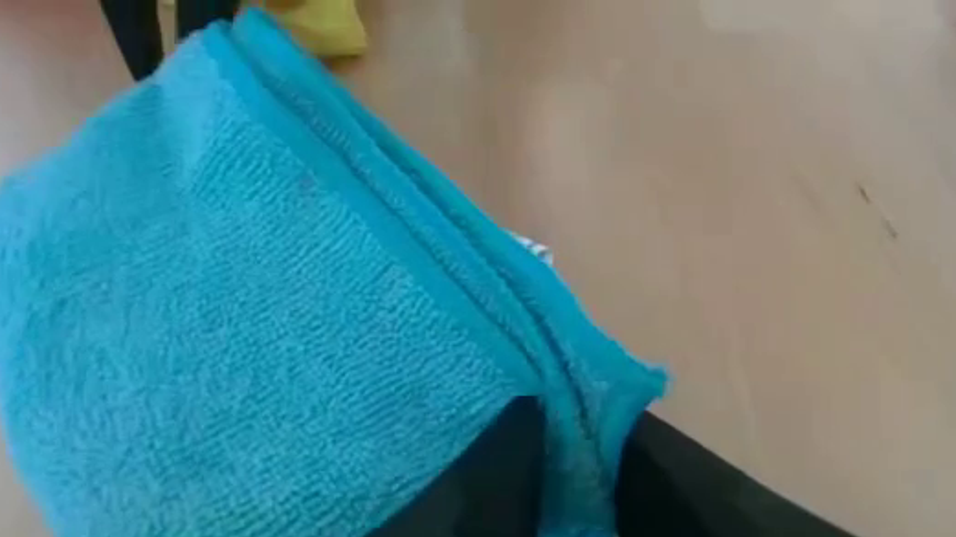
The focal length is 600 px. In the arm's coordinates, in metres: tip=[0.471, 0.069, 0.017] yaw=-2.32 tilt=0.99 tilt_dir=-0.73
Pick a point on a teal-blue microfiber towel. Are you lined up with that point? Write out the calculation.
Teal-blue microfiber towel: at (266, 321)
Going straight down, the gripper lands at: (582, 428)
Offset right in the image ≈ -0.062 m
Offset up in the image ≈ 0.021 m
Image right, in the arm's axes = (cos(yaw), sin(yaw)) = (cos(-2.32), sin(-2.32)) = (-0.681, -0.732)
Image up, in the arm's axes = (-sin(yaw), cos(yaw)) = (0.732, -0.681)
Move = offset right × image right + offset up × image up = -0.062 × (-0.681, -0.732) + 0.021 × (0.732, -0.681) = (0.058, 0.031) m
Goal = tip + move = (0.471, 0.069) + (0.058, 0.031) = (0.529, 0.100) m
Distance to move = √(0.058² + 0.031²) = 0.066 m
Lined up (within 0.02 m)? 0.066 ≥ 0.02, so no
